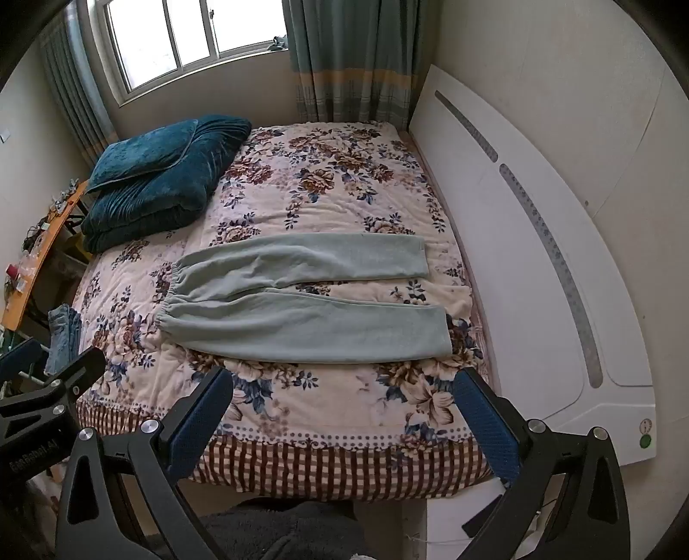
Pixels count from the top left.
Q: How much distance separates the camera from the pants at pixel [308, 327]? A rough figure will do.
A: It's about 0.79 metres away.
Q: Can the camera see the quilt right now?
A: yes
